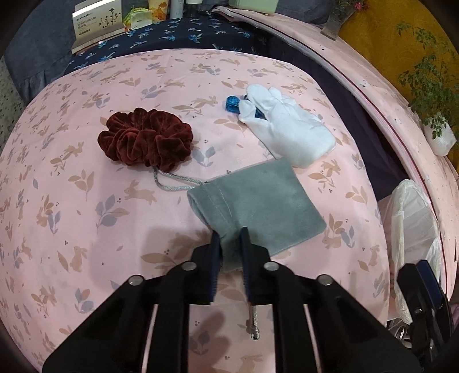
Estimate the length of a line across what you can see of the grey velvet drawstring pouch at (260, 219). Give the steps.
True size ≈ 7.5 cm
Edge pixels: (238, 170), (276, 253)
Apparent size = √((276 − 238)² + (253 − 170)²) = 91 px
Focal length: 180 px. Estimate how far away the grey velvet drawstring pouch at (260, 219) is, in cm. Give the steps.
Depth = focal length × true size / apparent size = 180 × 7.5 / 91 = 14.8 cm
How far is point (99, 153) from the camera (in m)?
0.139
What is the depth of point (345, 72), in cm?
27.9
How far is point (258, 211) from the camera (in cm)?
13.8
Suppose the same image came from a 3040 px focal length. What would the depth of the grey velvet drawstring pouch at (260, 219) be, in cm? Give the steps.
Depth = focal length × true size / apparent size = 3040 × 7.5 / 91 = 250.5 cm
